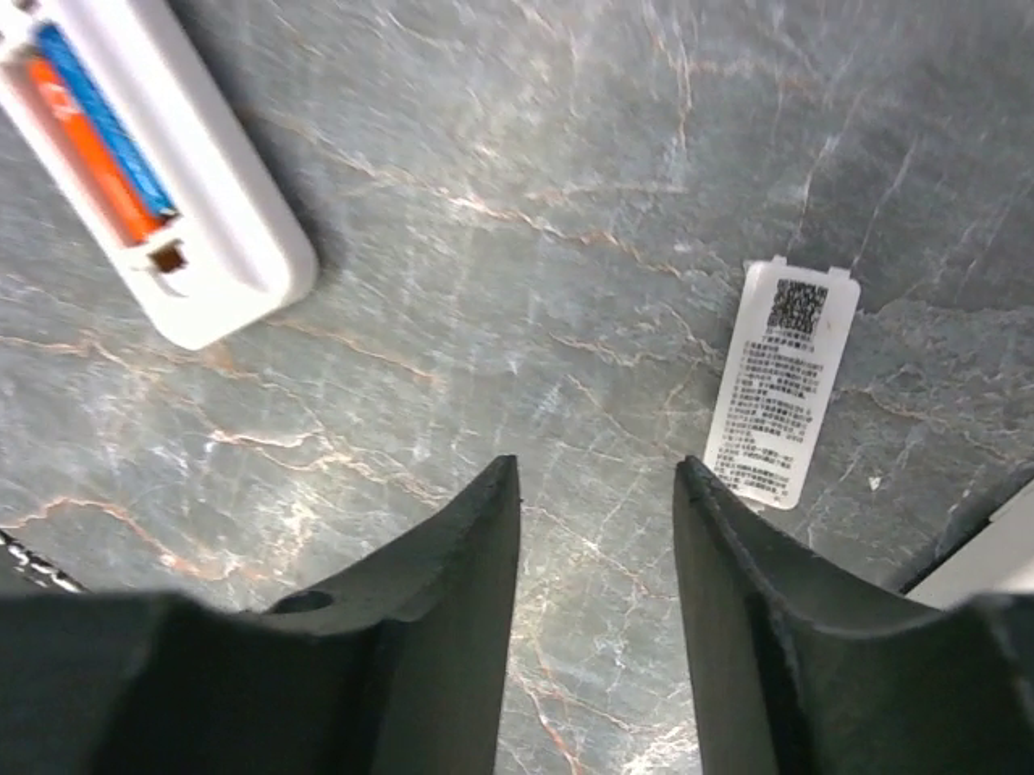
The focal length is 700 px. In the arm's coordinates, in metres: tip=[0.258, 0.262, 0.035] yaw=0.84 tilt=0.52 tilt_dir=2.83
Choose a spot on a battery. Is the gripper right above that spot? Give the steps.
Battery: at (120, 197)
Where the gripper would land: (624, 411)
Error right in the image ≈ -0.116 m
Error up in the image ≈ 0.052 m
Image right, in the arm's axes = (cos(yaw), sin(yaw)) = (cos(0.84), sin(0.84)) = (0.667, 0.745)
Image up, in the arm's axes = (-sin(yaw), cos(yaw)) = (-0.745, 0.667)
Move = error right · image right + error up · image up = -0.116 · (0.667, 0.745) + 0.052 · (-0.745, 0.667) = (-0.116, -0.052) m
New position = tip + move = (0.258, 0.262) + (-0.116, -0.052) = (0.142, 0.210) m
Distance to move = √((-0.116)² + (-0.052)²) = 0.127 m
Lined up (within 0.02 m)? 0.127 ≥ 0.02, so no
